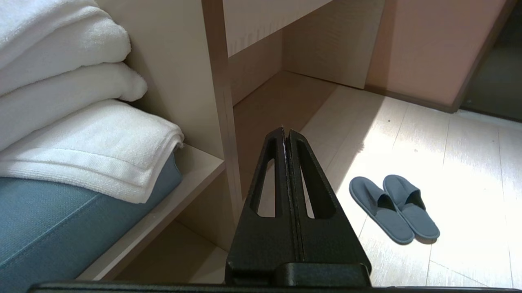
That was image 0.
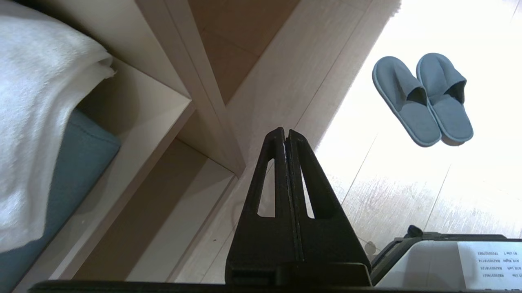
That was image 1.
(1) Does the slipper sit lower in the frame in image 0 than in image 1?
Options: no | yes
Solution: yes
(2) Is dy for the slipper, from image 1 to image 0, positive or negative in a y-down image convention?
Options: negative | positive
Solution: positive
